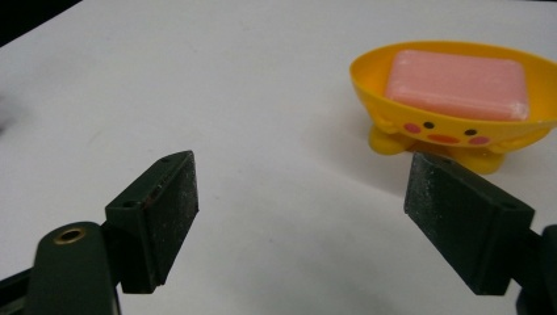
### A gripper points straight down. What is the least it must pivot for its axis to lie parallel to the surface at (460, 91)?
Approximately 87 degrees.

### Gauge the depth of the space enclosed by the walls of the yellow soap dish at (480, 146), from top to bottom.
Approximately 5.3 cm.

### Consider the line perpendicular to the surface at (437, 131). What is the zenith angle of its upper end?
Approximately 82 degrees.

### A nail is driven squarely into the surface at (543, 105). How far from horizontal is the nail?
Approximately 64 degrees.

